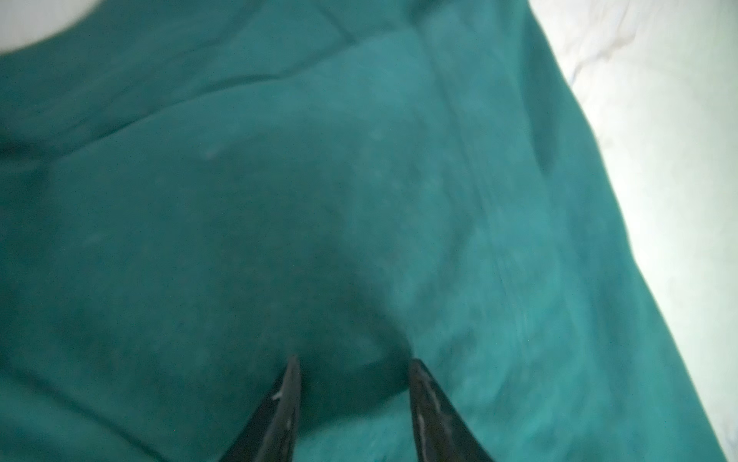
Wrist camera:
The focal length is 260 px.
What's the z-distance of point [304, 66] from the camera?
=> roughly 0.095 meters
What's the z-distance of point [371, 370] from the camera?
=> roughly 0.097 meters
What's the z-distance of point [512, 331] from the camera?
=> roughly 0.103 meters
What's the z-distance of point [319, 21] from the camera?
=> roughly 0.096 meters
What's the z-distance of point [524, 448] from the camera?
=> roughly 0.104 meters
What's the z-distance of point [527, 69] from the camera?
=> roughly 0.110 meters
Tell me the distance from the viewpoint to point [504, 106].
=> roughly 0.107 meters
